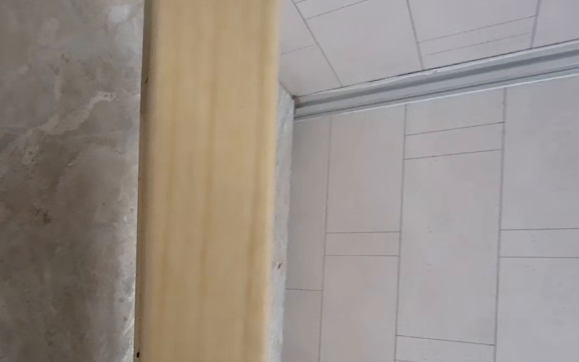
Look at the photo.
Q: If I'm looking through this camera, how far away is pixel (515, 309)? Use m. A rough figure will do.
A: 0.74 m from the camera.
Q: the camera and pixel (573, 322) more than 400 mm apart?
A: Yes.
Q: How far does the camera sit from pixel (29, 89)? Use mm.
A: Depth: 304 mm.
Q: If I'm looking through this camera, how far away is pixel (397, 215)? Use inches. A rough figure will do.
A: The camera is 32 in from pixel (397, 215).
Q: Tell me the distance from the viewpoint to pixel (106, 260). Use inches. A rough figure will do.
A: Roughly 14 in from the viewpoint.
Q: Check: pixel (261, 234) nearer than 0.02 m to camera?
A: No.
